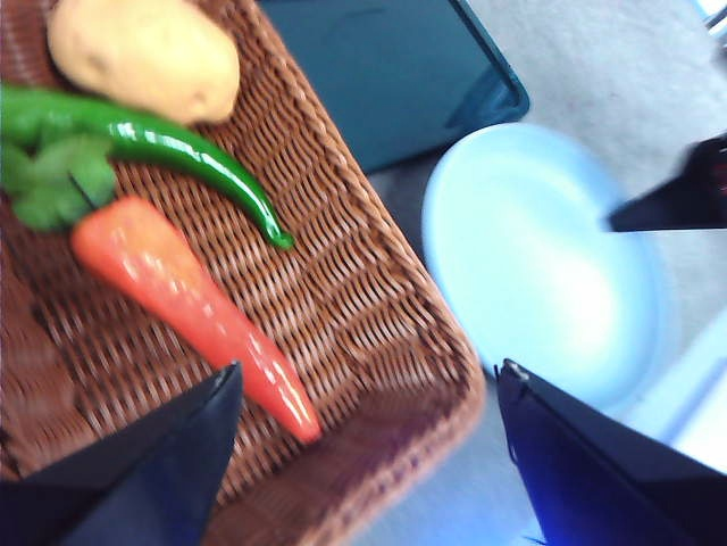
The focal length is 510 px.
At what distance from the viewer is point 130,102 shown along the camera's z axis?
254 millimetres

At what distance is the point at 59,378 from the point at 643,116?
23.53 inches

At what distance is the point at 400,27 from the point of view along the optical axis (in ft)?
1.454

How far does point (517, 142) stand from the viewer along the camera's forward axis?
0.431m

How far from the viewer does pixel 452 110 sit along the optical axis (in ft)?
1.404

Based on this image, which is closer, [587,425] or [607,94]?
[587,425]

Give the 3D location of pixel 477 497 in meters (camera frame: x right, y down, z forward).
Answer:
(0.015, 0.033, 0.076)

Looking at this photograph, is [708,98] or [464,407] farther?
[708,98]

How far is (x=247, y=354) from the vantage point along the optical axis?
240 mm

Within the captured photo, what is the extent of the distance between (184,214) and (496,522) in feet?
0.819

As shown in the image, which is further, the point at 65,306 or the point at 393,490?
the point at 65,306

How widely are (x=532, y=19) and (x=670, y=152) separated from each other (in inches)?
8.19

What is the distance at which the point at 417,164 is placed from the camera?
386 mm

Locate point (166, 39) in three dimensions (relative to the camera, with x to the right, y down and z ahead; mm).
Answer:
(-98, -112, 248)

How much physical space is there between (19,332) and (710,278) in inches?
21.38

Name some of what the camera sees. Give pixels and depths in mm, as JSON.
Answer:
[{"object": "woven basket", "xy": [375, 296], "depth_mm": 278}, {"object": "slim green pepper", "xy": [194, 154], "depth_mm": 268}, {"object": "dark teal mat", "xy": [399, 67], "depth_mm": 422}, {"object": "carrot", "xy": [182, 302], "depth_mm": 231}]

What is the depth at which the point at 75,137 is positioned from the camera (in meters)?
0.239

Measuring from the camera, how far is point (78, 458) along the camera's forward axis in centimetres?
6.7
